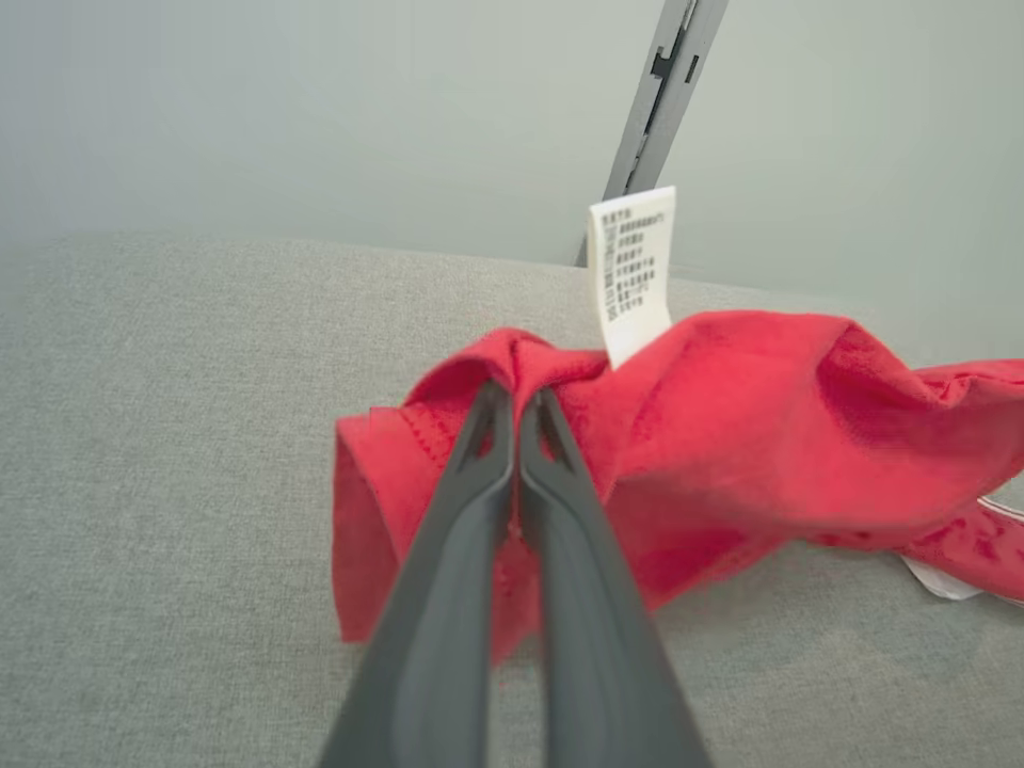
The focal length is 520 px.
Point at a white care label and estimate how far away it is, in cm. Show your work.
Location: (629, 220)
Edge pixels: (627, 360), (631, 196)
Size in pixels = √((631 − 627)² + (360 − 196)²) = 164 px
Actual size ≈ 3.2 cm
Depth = focal length × actual size / size in pixels = 520 × 3.2 / 164 = 10.1 cm
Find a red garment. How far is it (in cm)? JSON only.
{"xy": [767, 435], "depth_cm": 12.2}
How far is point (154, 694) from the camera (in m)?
0.19
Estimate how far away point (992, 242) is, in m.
0.90
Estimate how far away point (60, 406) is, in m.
0.27
